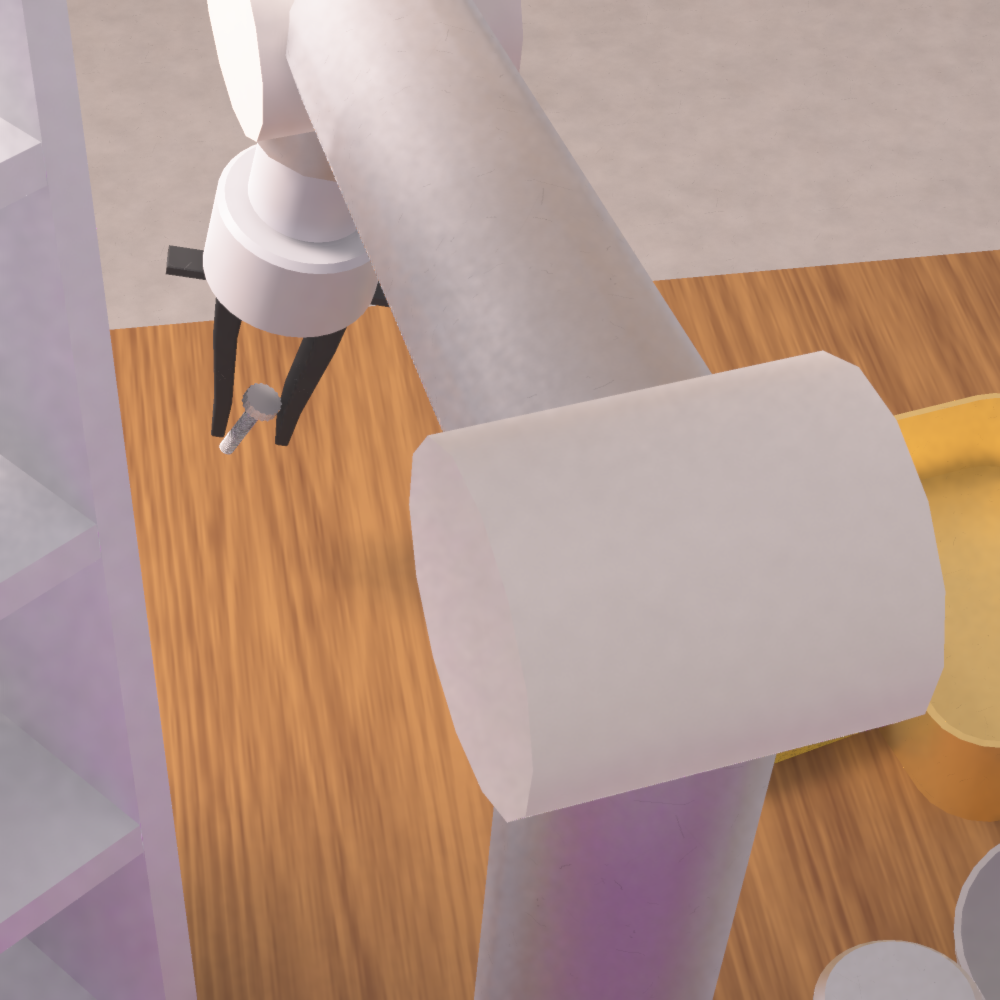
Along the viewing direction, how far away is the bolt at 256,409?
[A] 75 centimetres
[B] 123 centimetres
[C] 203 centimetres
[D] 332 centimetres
B
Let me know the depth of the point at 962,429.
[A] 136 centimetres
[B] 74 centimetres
A
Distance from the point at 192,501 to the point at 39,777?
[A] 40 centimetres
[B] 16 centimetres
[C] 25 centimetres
A
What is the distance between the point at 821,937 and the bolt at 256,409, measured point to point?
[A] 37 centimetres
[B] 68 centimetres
A
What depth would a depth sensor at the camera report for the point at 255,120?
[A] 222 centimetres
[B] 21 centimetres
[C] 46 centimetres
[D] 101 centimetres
D
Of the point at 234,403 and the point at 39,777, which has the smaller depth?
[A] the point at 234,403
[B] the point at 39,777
B
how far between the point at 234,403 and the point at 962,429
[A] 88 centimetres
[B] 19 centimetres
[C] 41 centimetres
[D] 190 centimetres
C
